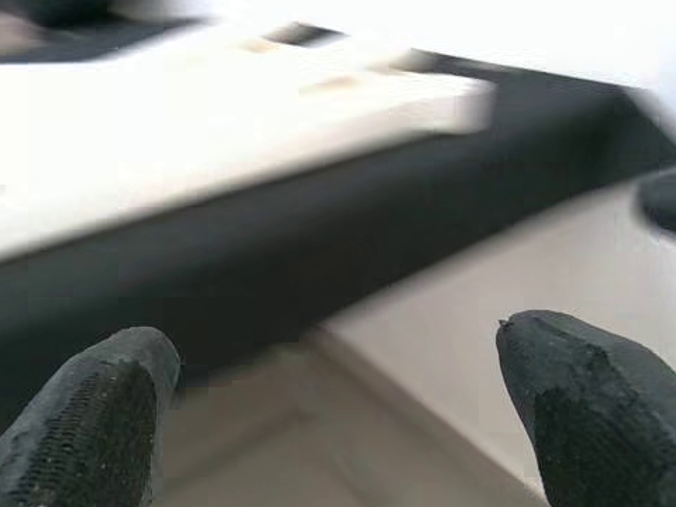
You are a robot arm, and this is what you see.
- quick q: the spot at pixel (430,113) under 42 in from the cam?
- yes
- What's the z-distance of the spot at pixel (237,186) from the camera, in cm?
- 41.3 cm
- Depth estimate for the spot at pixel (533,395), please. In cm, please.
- 8.7 cm
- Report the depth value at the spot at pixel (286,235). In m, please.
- 0.387 m
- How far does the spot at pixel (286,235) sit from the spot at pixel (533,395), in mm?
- 308 mm
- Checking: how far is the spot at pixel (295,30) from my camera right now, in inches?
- 27.9 in
